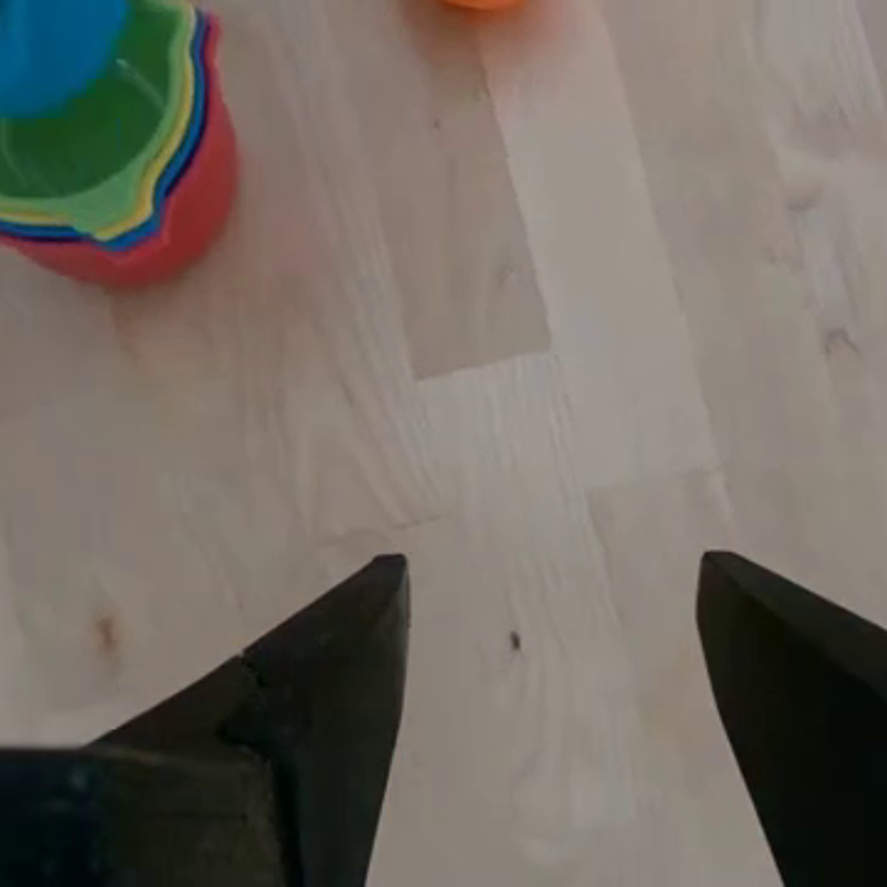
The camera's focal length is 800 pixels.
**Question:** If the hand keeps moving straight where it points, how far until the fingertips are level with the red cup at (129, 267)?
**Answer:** 14.2 centimeters

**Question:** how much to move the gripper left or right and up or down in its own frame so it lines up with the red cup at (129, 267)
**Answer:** 11.2 centimeters left; 2.3 centimeters up

